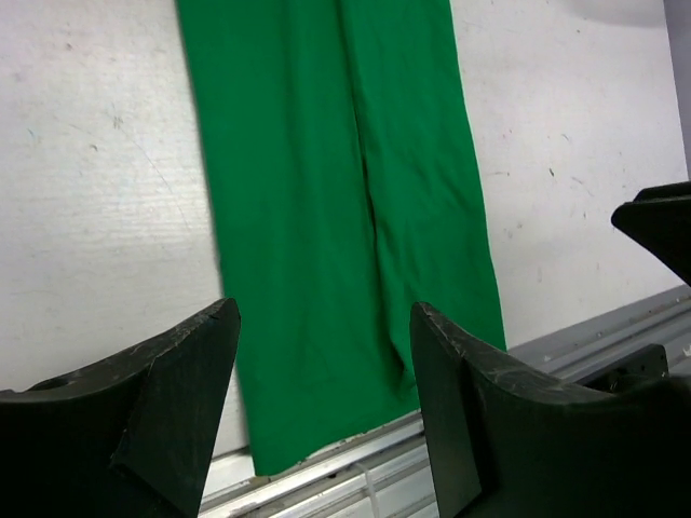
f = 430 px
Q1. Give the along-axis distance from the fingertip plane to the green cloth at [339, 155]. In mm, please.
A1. 166 millimetres

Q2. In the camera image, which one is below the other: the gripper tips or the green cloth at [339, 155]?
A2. the gripper tips

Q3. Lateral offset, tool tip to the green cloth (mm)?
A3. right: 6 millimetres

